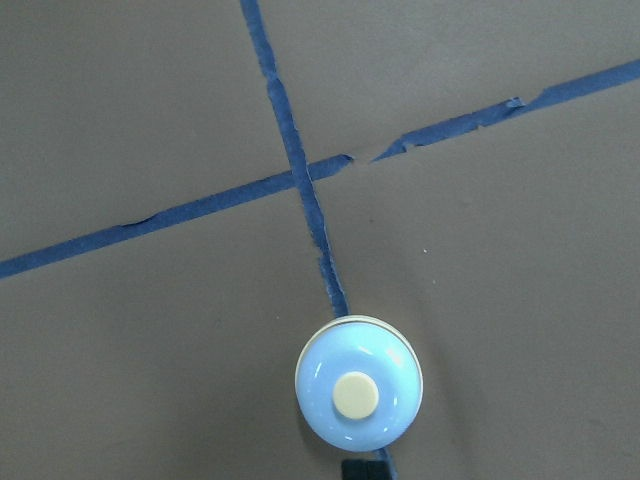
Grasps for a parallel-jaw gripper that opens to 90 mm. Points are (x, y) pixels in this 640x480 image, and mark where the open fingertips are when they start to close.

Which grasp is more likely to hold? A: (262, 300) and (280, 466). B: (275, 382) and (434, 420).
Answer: B

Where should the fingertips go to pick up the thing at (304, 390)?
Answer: [[277, 359], [442, 398]]

